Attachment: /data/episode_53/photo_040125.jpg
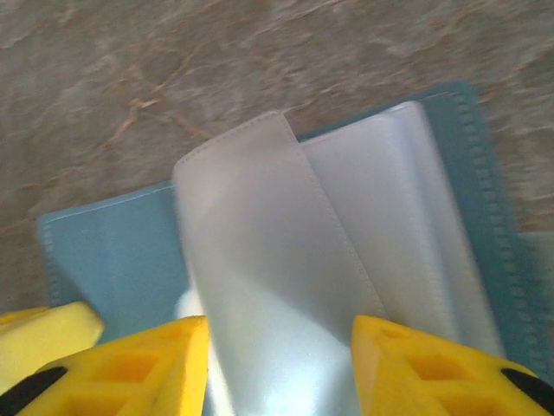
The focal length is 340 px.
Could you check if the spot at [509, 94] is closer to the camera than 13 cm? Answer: Yes
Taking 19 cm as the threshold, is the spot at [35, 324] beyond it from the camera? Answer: No
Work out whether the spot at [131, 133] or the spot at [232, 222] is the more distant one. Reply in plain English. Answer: The spot at [131, 133] is the more distant one.
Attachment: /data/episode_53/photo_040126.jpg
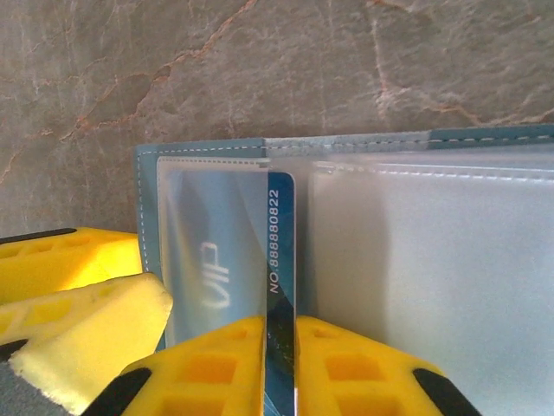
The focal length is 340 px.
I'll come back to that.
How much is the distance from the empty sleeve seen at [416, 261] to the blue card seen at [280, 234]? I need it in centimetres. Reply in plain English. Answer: My estimate is 3.3 cm.
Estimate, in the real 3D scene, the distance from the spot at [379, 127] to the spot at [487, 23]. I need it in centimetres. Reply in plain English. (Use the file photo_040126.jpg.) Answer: Around 2.9 cm, point to point.
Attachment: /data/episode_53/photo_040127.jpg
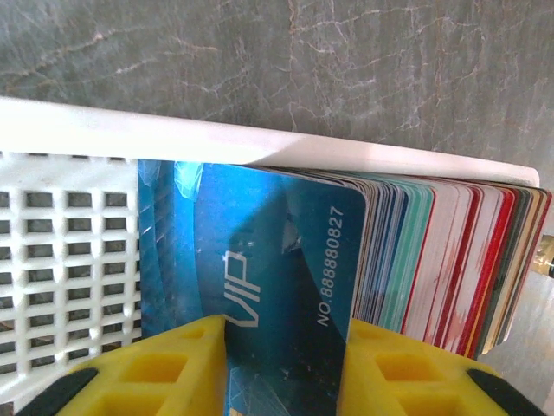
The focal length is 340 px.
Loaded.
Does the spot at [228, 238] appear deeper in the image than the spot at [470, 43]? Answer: No
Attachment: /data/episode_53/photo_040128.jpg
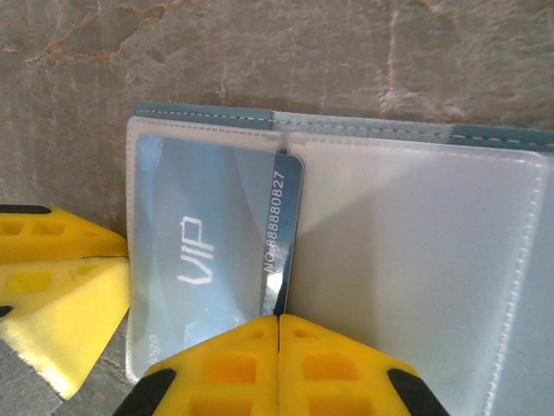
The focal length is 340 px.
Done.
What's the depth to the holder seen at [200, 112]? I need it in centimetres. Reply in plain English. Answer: The holder seen at [200, 112] sits about 9.9 cm away.
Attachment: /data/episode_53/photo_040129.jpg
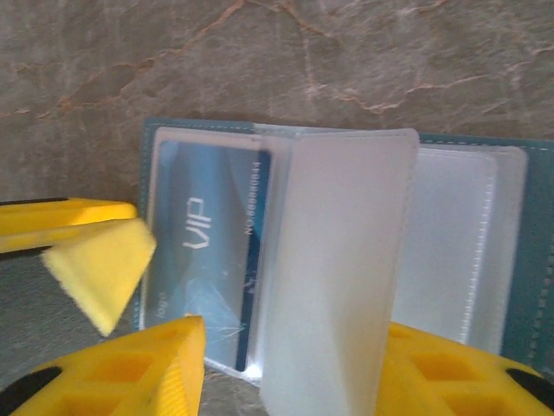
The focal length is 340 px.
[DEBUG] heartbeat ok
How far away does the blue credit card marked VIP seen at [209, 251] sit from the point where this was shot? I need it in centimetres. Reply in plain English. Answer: The camera is 13.4 cm from the blue credit card marked VIP seen at [209, 251].
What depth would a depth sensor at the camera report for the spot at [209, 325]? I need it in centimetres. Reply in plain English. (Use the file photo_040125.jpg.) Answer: About 11.4 cm from the camera.
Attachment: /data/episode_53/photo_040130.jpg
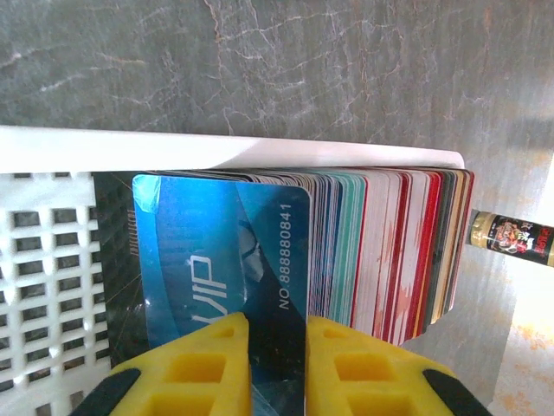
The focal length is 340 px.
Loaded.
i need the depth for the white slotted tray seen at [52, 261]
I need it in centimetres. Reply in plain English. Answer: About 10.2 cm.
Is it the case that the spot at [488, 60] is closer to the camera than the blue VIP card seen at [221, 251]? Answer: No
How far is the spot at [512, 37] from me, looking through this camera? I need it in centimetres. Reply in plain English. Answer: About 30.8 cm.
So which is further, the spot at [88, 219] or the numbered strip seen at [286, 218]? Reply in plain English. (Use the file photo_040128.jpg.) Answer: The spot at [88, 219] is deeper.
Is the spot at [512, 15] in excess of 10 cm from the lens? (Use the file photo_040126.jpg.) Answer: No
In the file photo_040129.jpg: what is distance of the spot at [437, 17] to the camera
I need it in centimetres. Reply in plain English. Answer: Its depth is about 10.5 cm.
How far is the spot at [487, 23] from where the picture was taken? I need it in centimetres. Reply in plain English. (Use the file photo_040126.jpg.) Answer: About 6.9 cm.
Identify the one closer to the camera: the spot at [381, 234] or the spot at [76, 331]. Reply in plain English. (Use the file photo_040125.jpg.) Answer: The spot at [381, 234], by the look of it.
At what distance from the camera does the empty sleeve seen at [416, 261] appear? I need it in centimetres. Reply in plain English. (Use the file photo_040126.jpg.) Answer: Looks like 7.5 cm.
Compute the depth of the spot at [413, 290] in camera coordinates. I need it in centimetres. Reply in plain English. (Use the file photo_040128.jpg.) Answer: Roughly 7.6 cm from the viewpoint.
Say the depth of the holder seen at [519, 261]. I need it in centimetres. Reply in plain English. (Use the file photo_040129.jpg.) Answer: The depth is 9.0 cm.
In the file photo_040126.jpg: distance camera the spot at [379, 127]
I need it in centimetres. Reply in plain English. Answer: I'd say 8.3 cm.
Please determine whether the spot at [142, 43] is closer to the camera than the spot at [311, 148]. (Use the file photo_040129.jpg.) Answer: No
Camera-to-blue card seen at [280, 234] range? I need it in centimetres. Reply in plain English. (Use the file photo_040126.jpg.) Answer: Maybe 8.6 cm.
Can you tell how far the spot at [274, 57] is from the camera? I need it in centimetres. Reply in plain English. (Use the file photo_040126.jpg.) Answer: 9.9 cm, roughly.
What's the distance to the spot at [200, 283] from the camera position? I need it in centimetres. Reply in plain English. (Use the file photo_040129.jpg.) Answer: Somewhere near 13.6 cm.
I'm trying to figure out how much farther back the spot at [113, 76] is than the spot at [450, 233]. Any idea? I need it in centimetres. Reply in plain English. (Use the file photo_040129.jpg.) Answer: 7.5 cm, approximately.
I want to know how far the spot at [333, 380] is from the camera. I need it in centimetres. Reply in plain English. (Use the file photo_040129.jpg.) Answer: The spot at [333, 380] sits about 8.4 cm away.
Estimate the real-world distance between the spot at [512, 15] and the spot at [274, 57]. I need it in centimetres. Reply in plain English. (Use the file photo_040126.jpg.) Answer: ~5.8 cm
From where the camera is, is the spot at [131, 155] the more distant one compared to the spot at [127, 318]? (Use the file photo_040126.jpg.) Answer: Yes
